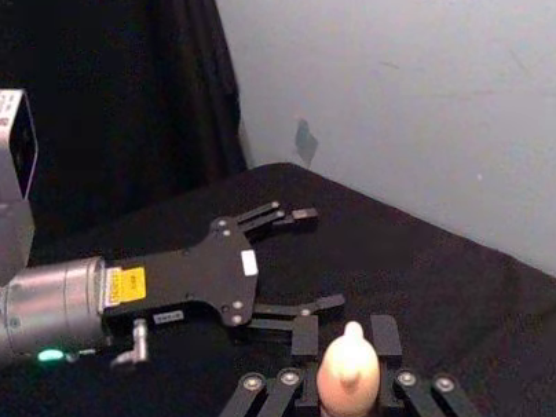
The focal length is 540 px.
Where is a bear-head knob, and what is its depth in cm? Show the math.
Pixel: (348, 364)
Edges: (320, 366), (381, 378)
Size in the image = √((381 - 320)² + (378 - 366)²) = 62 px
Physical size ≈ 1.5 cm
Distance = focal length · physical size / size in the image = 540 · 1.5 / 62 = 13.1 cm
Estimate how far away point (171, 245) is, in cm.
68.7
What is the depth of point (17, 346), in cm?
31.3
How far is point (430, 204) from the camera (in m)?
0.63
